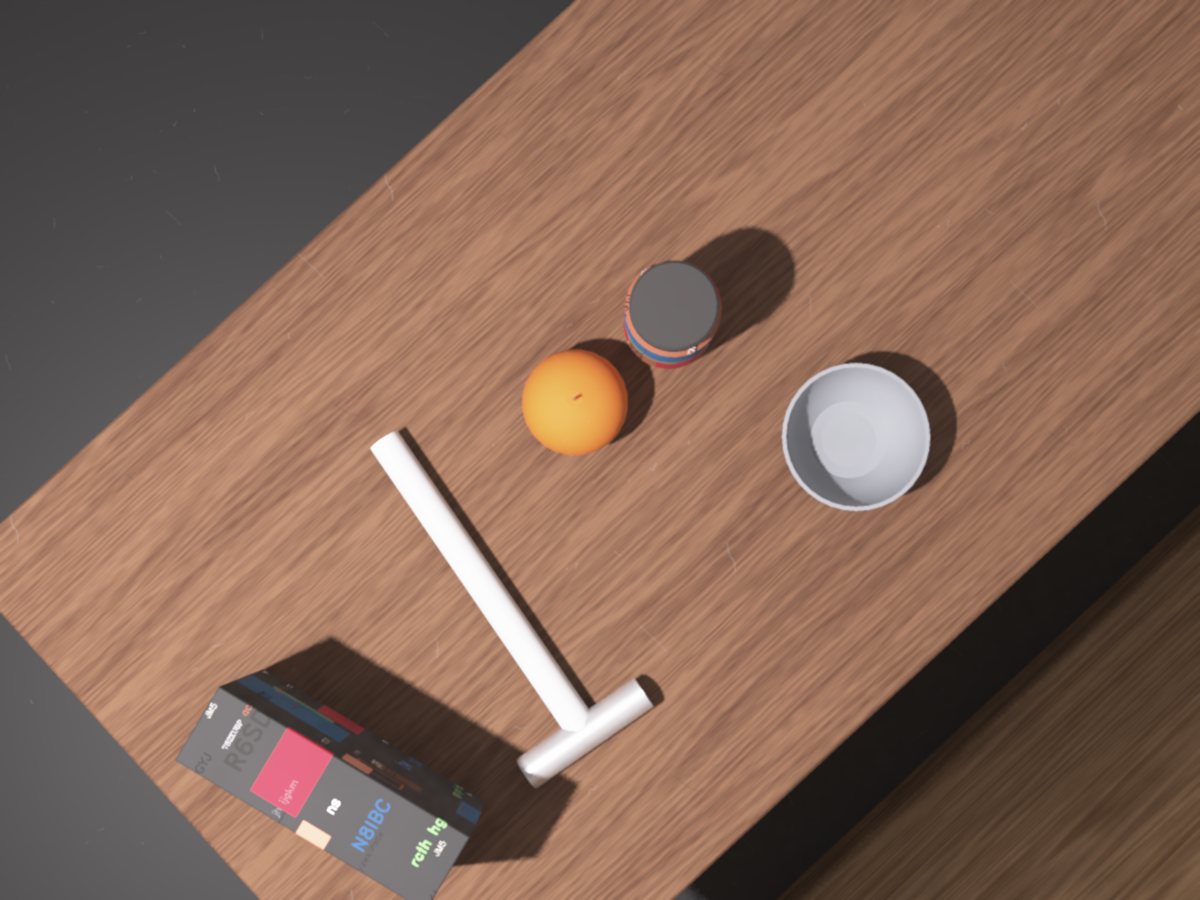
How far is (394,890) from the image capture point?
1.284m

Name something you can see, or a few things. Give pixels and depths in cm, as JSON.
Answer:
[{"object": "jar", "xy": [671, 314], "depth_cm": 134.5}, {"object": "box", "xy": [333, 783], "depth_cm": 128.8}]

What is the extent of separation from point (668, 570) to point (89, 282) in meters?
1.133

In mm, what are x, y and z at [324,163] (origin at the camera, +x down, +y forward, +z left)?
(-354, 2322, 340)

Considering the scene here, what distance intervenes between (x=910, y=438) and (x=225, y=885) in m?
1.214

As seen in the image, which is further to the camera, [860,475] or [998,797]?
[998,797]

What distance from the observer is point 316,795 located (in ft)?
4.224

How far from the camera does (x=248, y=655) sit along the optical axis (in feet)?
4.797

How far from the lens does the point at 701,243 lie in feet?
4.839

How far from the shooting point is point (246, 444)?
146.9cm

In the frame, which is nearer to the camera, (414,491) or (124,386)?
(414,491)

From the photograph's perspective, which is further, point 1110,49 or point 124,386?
point 124,386

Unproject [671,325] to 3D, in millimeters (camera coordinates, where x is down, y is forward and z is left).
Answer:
(-89, 1344, -51)

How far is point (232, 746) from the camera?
1289 millimetres

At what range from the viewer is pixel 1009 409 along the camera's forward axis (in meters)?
1.468

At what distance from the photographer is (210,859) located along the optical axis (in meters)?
2.285

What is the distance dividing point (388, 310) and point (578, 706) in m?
0.342

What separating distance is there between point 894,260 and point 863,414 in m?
0.124
